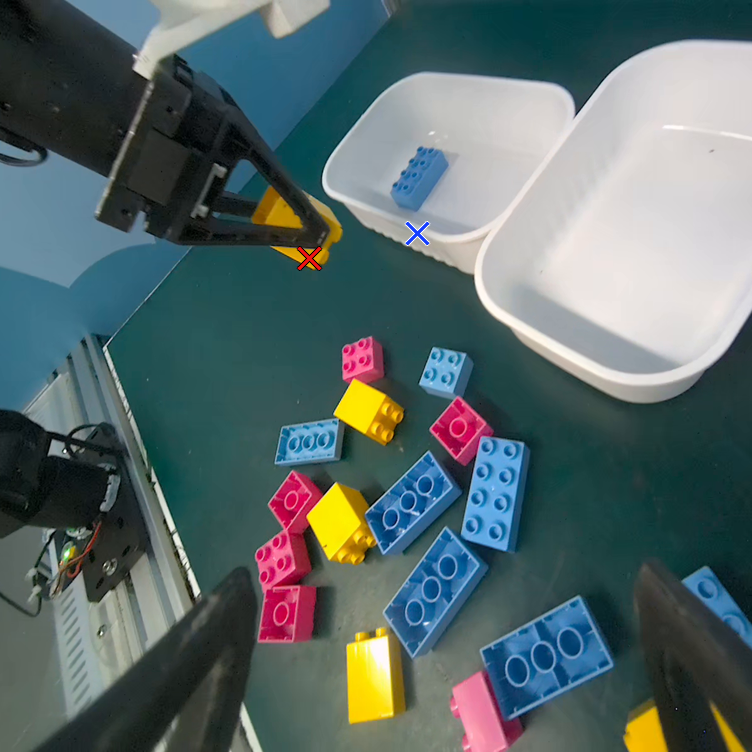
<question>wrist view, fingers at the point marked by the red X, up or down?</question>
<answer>up</answer>
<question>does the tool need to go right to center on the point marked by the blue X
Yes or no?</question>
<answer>No.</answer>
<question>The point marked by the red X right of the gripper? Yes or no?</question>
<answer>No.</answer>
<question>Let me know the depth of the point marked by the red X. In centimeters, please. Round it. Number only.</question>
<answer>27</answer>
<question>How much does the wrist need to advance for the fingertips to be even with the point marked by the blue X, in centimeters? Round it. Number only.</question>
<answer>31</answer>
